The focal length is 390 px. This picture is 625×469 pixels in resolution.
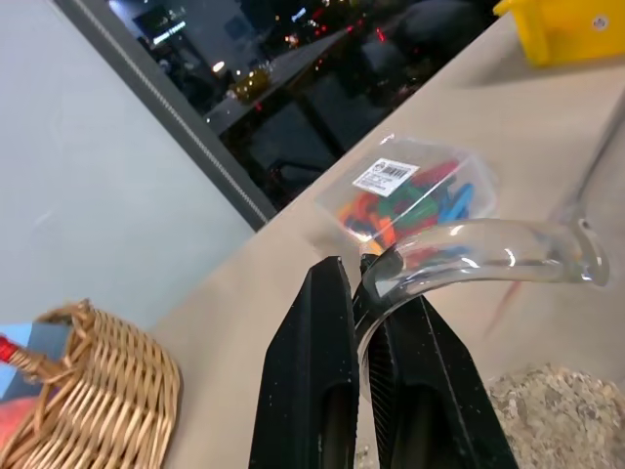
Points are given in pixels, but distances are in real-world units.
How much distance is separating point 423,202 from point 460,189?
1.21 inches

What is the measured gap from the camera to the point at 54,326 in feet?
1.000

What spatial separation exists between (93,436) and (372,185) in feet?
0.842

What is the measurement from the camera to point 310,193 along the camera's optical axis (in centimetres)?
47.2

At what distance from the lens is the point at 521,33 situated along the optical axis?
14.55 inches

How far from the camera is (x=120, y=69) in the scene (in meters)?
0.577

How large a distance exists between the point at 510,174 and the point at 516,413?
19.2cm

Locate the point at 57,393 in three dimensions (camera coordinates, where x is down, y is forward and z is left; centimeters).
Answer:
(9.9, 23.8, 16.1)

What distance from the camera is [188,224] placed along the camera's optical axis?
0.649 m

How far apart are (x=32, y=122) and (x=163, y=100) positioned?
183mm

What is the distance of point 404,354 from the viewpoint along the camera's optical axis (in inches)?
2.51

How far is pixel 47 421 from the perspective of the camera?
0.230m

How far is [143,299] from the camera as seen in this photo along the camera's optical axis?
62.9cm

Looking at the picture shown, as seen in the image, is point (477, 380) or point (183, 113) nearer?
point (477, 380)

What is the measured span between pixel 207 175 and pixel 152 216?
112 mm

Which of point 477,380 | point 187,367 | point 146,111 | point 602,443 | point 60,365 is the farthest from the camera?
point 146,111

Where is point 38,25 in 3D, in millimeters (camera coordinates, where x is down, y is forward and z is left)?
(-295, 529, 383)

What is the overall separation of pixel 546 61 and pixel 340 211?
26.5cm

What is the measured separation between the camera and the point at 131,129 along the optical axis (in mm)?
595

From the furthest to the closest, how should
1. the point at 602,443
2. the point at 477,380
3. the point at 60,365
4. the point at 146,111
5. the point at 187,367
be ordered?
the point at 146,111, the point at 187,367, the point at 60,365, the point at 602,443, the point at 477,380

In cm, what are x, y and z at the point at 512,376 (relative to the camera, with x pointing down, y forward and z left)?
(6.5, 17.8, -9.3)

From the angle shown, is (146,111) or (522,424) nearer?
(522,424)
